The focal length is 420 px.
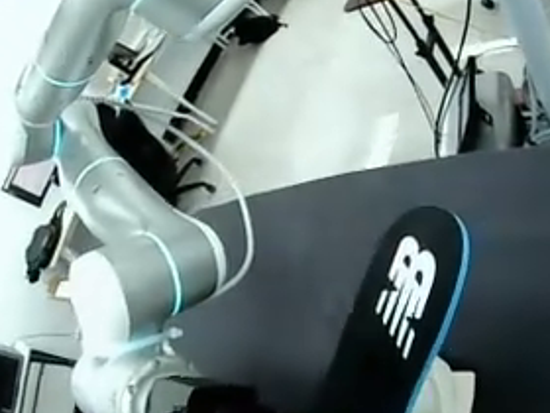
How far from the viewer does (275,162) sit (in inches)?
94.32

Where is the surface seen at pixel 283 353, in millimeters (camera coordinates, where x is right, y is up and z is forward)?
(11, -233, 636)

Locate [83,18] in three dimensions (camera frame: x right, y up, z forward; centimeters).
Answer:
(-21.2, 21.7, 38.8)

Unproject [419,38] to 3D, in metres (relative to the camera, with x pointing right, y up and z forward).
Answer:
(0.436, 0.583, 1.248)

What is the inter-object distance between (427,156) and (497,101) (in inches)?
22.23

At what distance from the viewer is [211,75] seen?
13.053 ft

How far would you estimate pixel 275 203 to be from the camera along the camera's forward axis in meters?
0.843

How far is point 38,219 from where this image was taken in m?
2.800

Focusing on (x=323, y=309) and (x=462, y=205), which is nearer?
(x=462, y=205)

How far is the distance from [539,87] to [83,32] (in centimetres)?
96.8

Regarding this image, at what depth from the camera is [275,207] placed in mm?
836

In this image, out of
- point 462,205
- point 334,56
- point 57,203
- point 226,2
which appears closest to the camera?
point 226,2

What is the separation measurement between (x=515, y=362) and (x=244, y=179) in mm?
2227

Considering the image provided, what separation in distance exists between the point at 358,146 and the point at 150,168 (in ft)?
4.053

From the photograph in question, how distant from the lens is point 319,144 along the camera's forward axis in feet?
7.223

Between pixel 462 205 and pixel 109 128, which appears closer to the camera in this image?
pixel 462 205

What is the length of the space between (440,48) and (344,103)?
881 mm

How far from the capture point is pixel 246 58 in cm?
358.0

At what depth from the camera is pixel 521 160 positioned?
0.509 metres

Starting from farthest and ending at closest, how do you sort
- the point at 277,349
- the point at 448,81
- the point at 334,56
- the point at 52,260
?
the point at 334,56, the point at 52,260, the point at 448,81, the point at 277,349

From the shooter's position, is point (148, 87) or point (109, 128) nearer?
point (109, 128)

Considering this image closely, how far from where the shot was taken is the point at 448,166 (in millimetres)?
592

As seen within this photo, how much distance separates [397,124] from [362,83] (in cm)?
47.2
